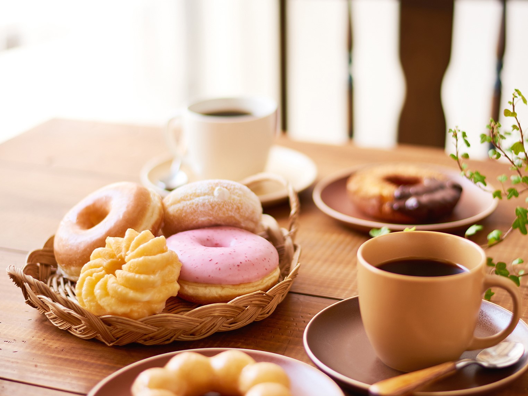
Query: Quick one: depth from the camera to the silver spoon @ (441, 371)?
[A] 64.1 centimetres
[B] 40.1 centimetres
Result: [A]
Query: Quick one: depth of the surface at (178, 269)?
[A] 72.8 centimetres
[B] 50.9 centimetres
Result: [A]
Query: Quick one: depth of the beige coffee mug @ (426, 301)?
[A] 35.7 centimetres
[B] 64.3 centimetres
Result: [B]
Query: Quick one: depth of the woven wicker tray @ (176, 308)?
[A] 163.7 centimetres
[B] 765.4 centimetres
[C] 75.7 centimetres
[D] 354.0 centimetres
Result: [C]
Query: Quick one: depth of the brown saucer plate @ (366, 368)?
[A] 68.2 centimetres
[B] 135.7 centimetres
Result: [A]
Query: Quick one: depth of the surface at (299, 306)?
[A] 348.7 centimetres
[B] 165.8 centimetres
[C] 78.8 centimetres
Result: [C]
